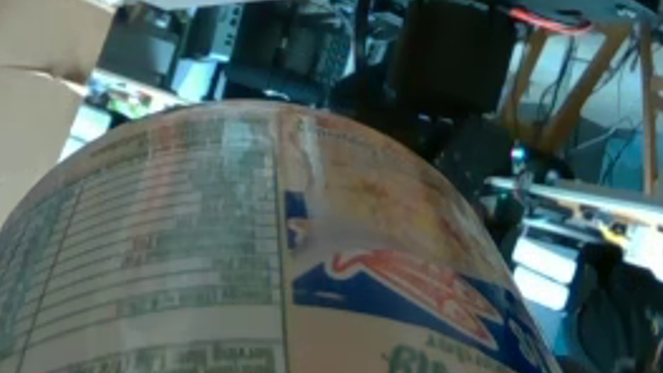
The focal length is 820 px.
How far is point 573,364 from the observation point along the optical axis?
93 millimetres

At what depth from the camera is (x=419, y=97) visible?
44.5 cm

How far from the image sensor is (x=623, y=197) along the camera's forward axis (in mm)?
2024

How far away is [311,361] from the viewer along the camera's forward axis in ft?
0.221

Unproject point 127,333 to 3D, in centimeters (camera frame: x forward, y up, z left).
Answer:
(6.9, -1.2, 1.7)

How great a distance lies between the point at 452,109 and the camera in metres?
0.448

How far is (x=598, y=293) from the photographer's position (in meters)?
2.581

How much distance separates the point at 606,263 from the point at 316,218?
262.5 centimetres

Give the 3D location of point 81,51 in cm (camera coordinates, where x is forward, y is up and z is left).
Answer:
(96.7, 16.4, 30.6)

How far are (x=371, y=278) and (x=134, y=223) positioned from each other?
0.024 meters

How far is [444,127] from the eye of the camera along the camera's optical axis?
1.452ft

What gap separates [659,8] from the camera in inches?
15.67

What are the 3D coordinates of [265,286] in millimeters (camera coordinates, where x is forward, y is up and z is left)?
(73, -9, 6)

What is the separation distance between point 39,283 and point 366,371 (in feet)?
0.108

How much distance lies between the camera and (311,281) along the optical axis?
0.245 ft
